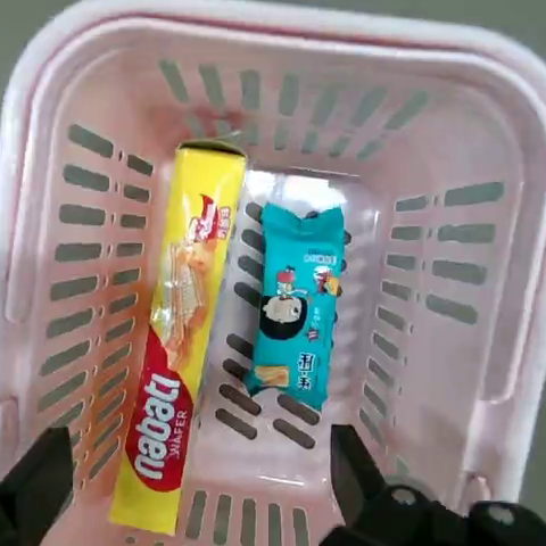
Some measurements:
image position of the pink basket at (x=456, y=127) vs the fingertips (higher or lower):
higher
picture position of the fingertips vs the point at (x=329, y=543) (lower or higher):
higher
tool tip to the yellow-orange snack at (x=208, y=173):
113 millimetres
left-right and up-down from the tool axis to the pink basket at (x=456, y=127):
100 millimetres right / 111 millimetres up
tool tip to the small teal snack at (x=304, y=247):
142 millimetres
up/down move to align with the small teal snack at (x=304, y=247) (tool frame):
58 millimetres up
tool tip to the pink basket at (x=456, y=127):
154 millimetres
